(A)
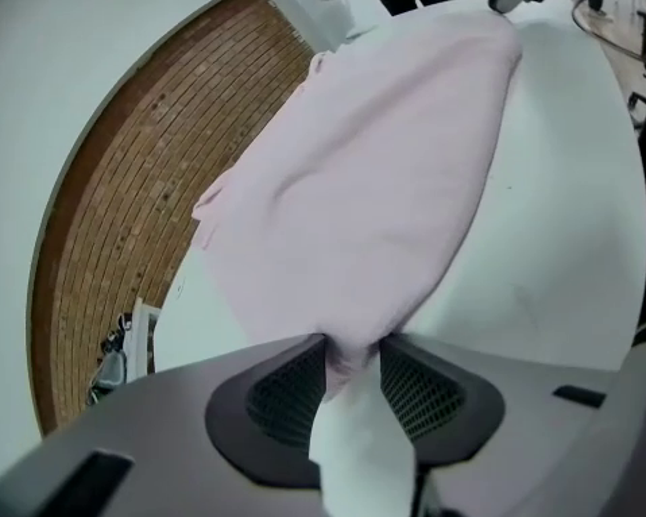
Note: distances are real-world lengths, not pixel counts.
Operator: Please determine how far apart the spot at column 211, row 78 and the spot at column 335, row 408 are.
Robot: 158.6 cm
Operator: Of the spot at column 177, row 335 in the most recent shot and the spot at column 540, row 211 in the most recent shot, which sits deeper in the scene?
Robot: the spot at column 177, row 335 in the most recent shot
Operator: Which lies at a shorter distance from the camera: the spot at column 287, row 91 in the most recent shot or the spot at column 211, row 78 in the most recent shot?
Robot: the spot at column 211, row 78 in the most recent shot
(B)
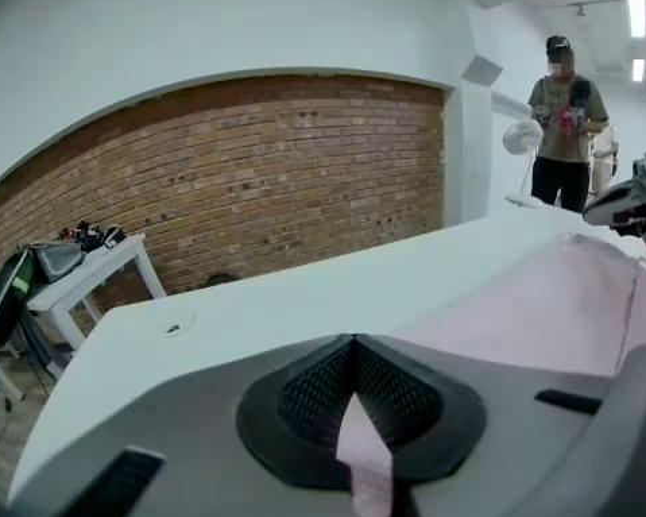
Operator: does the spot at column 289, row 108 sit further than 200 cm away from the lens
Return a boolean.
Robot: false
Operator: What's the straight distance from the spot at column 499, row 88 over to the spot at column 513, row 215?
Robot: 203.4 cm
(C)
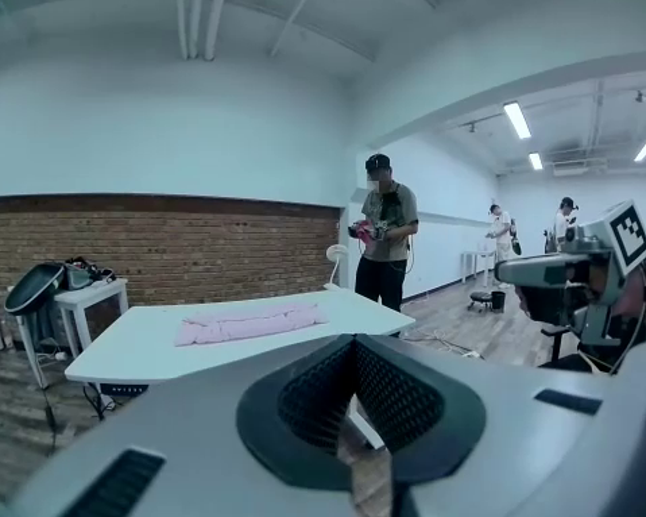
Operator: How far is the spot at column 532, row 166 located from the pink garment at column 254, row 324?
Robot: 699.4 cm
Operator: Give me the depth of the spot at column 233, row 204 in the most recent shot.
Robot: 182.5 cm
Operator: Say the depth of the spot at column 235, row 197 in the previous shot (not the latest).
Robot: 109.7 cm
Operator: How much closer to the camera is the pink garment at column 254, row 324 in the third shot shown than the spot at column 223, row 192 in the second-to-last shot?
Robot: 31.4 cm
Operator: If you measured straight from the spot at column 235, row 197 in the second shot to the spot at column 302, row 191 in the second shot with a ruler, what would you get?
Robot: 39.1 cm
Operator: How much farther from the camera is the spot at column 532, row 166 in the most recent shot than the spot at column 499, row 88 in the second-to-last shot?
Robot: 237.1 cm
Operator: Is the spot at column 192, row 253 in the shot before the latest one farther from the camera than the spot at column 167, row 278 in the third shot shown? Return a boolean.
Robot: false
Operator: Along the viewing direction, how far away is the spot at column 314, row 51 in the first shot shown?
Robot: 116.7 cm
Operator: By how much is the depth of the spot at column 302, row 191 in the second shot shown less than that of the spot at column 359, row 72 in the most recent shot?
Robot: 69.9 cm
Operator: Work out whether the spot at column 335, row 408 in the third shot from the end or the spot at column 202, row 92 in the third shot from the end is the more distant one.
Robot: the spot at column 202, row 92 in the third shot from the end
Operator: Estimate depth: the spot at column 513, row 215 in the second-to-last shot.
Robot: 39.0 cm
